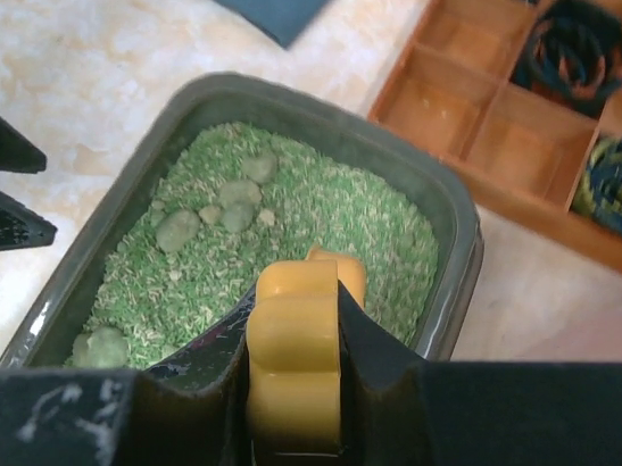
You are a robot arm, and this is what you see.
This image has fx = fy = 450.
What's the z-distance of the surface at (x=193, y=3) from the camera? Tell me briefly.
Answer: The surface at (x=193, y=3) sits about 43.6 centimeters away.
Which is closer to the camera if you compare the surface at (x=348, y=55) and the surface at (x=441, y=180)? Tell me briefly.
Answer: It's the surface at (x=441, y=180).
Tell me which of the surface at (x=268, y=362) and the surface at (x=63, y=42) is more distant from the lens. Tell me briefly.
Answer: The surface at (x=63, y=42).
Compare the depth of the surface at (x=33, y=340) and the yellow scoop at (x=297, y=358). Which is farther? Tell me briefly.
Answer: The surface at (x=33, y=340) is further.
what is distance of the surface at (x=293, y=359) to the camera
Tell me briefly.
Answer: The surface at (x=293, y=359) sits about 8.5 centimeters away.
